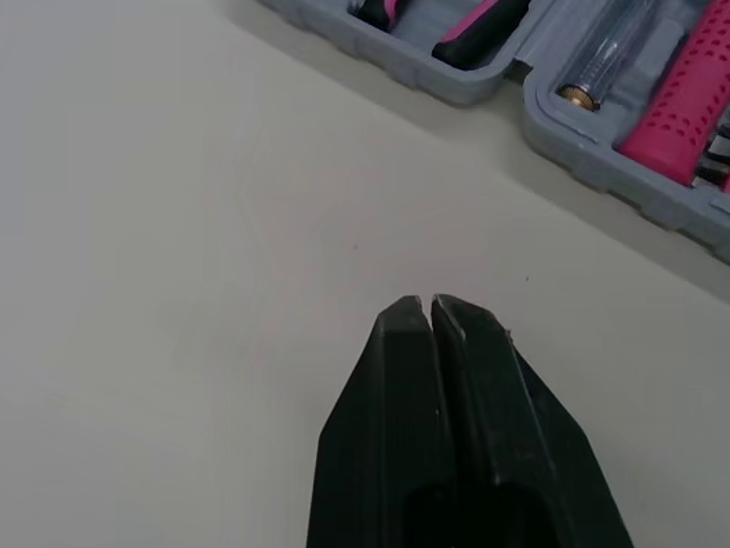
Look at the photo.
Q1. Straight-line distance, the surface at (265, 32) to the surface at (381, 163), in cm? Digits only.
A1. 7.5

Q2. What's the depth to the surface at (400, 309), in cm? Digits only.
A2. 8.8

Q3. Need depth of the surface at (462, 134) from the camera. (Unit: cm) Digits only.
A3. 19.5

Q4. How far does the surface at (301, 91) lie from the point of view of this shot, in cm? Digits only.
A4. 20.7

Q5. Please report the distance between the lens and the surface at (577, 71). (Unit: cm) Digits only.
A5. 18.5

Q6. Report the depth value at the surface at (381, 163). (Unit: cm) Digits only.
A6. 19.6

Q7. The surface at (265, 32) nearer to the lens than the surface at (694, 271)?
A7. no

